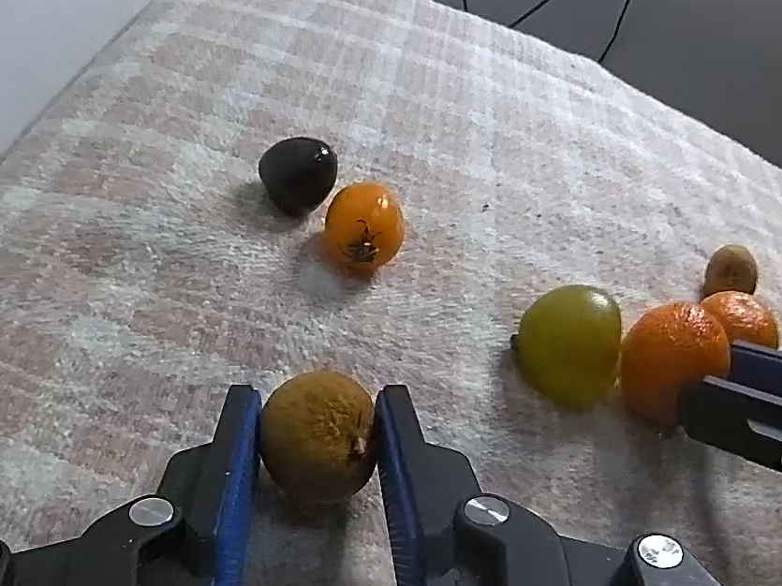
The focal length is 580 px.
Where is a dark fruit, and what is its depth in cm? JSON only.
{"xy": [301, 170], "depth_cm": 17.3}
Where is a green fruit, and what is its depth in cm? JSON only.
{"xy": [566, 344], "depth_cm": 14.8}
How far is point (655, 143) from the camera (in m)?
0.287
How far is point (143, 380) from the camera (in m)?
0.131
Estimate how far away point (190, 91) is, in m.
0.212
